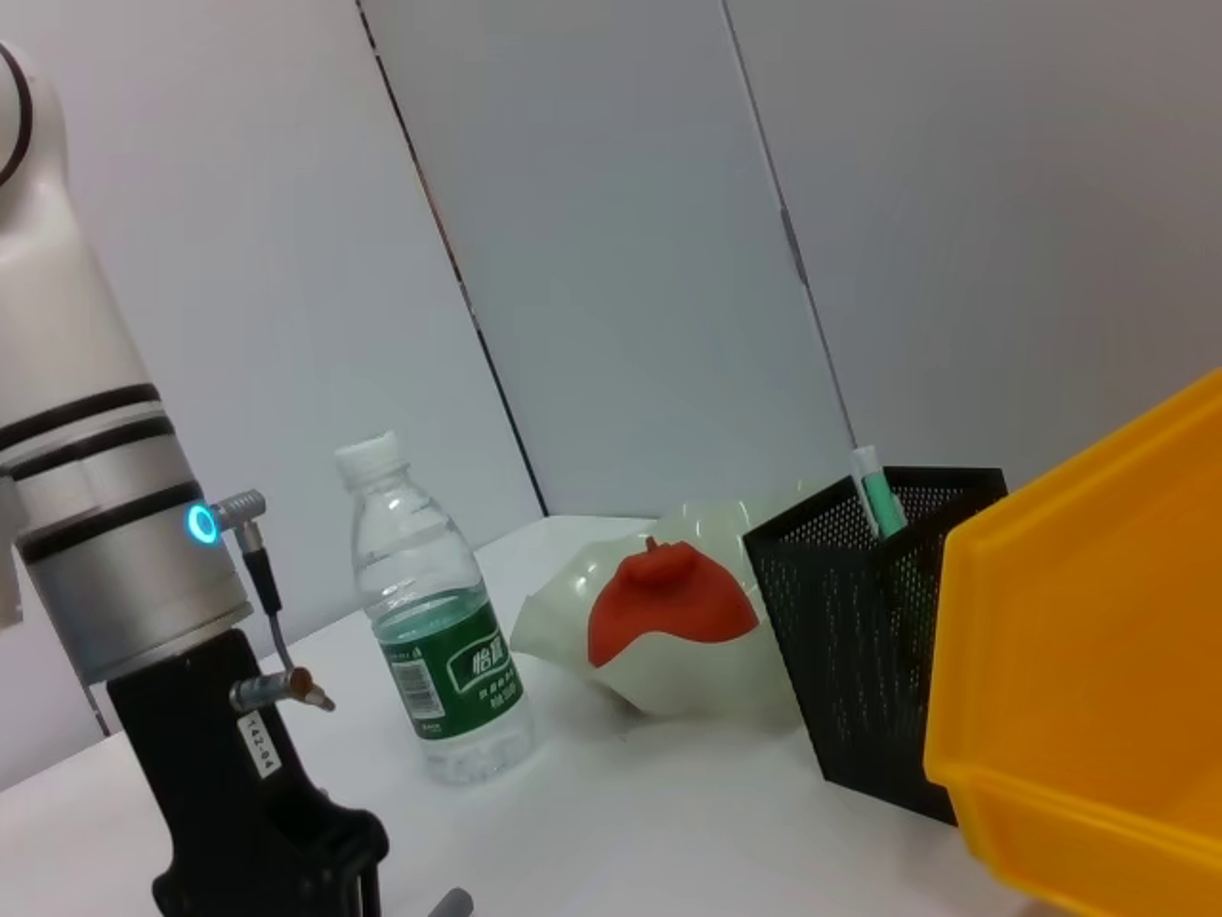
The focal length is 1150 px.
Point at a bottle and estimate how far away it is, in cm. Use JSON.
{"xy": [417, 574], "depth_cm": 56.2}
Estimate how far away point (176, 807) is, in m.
0.39
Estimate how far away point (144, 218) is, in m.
0.89
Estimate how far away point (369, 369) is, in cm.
98.5
